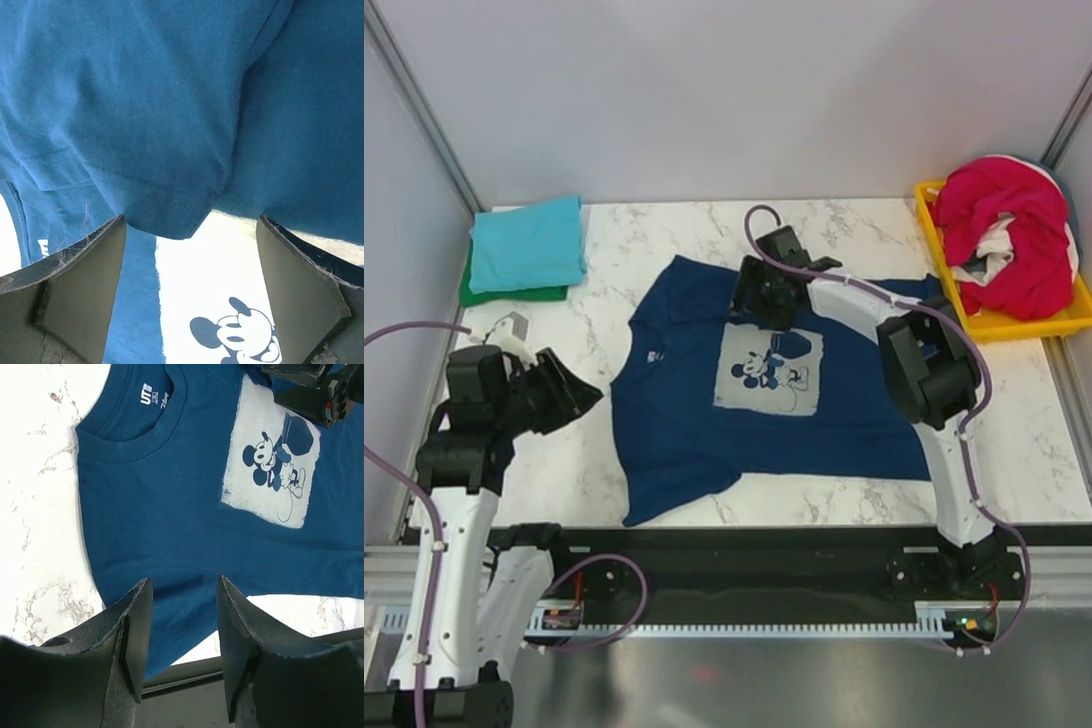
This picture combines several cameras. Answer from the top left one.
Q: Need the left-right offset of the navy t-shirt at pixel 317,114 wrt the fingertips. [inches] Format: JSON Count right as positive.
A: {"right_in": 2.0}
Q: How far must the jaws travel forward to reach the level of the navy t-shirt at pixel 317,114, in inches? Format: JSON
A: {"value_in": 0.6}
